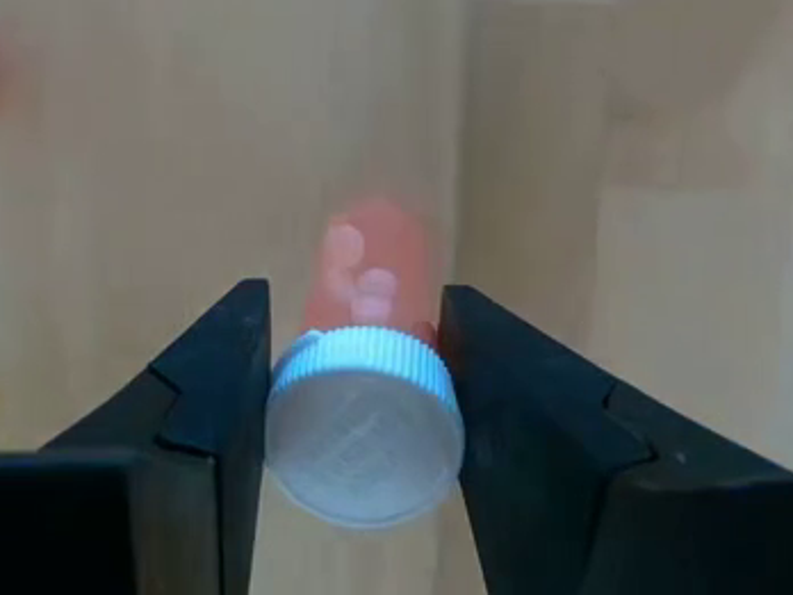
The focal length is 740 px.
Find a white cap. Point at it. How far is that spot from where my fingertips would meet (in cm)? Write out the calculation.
Where the fingertips would meet: pixel (365, 319), depth ≈ 11.0 cm
White cap: pixel (365, 422), depth ≈ 8.7 cm
Ahead = object depth − fingertip depth = 8.7 − 11.0 = -2.3 cm
Right of the fingertips ≈ -0.2 cm
Down from the fingertips ≈ 0.8 cm
Straight-line distance = √(ahead² + right² + down²) = √((-2.3)² + (-0.2)² + 0.8²) = 2.4 cm
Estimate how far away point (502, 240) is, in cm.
20.6
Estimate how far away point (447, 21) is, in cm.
20.0
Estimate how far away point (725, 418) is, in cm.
20.0
